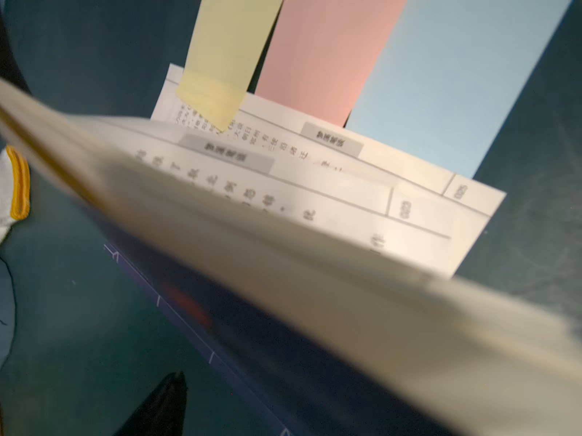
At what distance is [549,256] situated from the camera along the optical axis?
0.09 m

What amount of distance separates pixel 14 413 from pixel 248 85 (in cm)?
37.7

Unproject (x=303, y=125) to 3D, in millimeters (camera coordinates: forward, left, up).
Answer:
(125, -6, 43)

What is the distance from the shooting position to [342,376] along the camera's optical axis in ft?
0.40

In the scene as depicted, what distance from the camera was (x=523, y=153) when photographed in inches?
3.84

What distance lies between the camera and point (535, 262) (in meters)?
0.09

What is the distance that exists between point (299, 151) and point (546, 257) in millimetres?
99

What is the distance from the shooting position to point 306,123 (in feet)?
0.41

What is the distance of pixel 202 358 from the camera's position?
0.14m

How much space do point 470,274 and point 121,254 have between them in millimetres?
202

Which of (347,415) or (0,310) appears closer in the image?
(347,415)

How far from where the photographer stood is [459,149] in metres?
0.10

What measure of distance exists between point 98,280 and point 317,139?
0.19 metres

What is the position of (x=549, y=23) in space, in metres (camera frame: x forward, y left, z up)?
(0.098, -0.089, 0.064)

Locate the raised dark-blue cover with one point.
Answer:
[259, 339]

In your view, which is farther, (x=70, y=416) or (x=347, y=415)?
(x=70, y=416)

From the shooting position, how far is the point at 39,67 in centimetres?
22.4

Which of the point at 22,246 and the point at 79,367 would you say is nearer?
the point at 79,367
